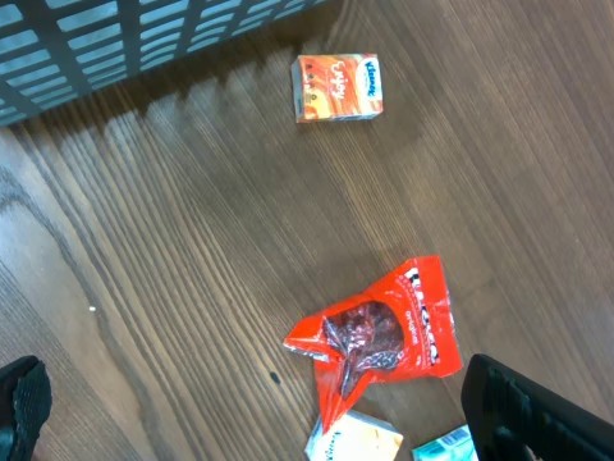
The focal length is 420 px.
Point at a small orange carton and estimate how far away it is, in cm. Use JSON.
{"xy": [337, 78], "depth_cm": 35.0}
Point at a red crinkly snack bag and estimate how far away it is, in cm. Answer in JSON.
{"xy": [379, 338], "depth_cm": 34.3}
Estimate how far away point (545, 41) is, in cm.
43.0
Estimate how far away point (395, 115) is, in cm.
39.3
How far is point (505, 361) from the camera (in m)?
0.421
